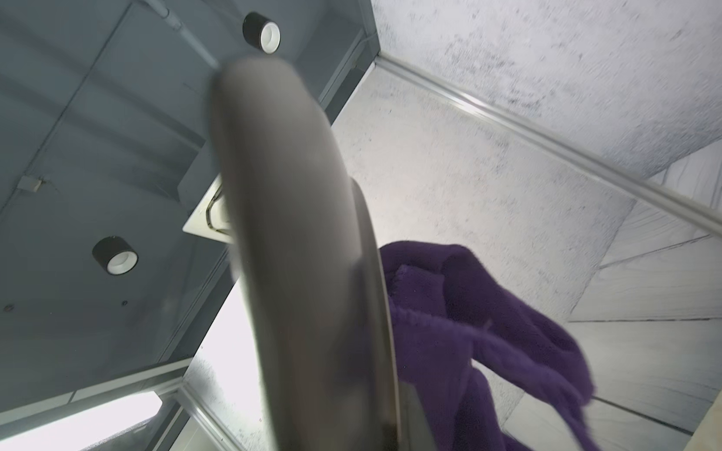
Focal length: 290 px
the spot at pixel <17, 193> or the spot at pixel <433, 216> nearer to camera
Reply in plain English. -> It's the spot at pixel <433, 216>.
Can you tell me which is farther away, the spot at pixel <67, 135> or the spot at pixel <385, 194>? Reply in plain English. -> The spot at pixel <67, 135>, I'd say.
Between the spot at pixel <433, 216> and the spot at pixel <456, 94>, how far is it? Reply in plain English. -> 10.8 inches or so.
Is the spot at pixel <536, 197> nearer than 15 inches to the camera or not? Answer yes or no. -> No
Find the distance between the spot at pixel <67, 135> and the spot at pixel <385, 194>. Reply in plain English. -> Around 73.8 inches, point to point.
